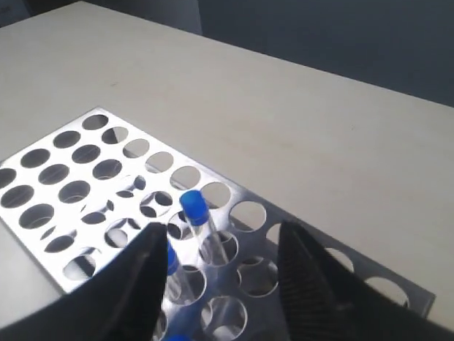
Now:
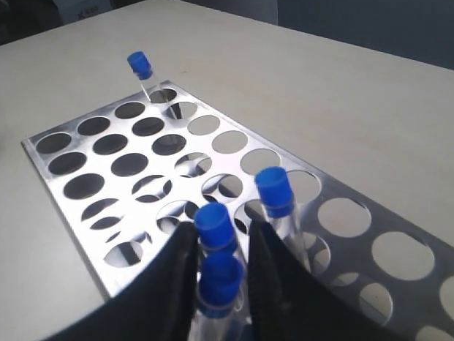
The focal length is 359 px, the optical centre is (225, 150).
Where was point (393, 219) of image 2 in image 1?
[281, 214]
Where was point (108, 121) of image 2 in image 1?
[48, 151]
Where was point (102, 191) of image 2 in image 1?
[53, 217]
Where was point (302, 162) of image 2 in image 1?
[218, 175]
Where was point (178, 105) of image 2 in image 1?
[110, 130]
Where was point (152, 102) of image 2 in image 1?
[86, 128]
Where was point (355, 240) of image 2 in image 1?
[255, 232]
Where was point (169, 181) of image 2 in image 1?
[111, 201]
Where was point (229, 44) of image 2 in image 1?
[154, 54]
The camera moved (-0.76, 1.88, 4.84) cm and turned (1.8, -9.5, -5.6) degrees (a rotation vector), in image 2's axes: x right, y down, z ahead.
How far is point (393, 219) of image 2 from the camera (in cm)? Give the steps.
In image 1: (281, 214)
Lens distortion: small
Corrected for the turn = (281, 214) rotated by (-1.8, 9.5, 5.6) degrees = (337, 237)
Shift in x = 337 - 393 = -56 px
Pixels from centre = 337 - 225 = 112 px
Depth = (focal length · move right - pixels from centre · move ahead) / shift = (359 · (-0.76) - 112 · 4.84) / (-56) = (-272.84 - 542.08) / (-56) = -814.92 / (-56) = 14.6 cm
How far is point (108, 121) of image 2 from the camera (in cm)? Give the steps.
In image 1: (48, 151)
Lens distortion: small
Corrected for the turn = (48, 151) rotated by (-1.8, 9.5, 5.6) degrees = (117, 148)
Shift in y = 148 - 121 = 27 px
Pixels from centre = 148 - 150 = -2 px
Depth = (focal length · move down - pixels from centre · move ahead) / shift = (359 · 1.88 - (-2) · 4.84) / 27 = (674.92 - (-9.68)) / 27 = 684.6 / 27 = 25.4 cm
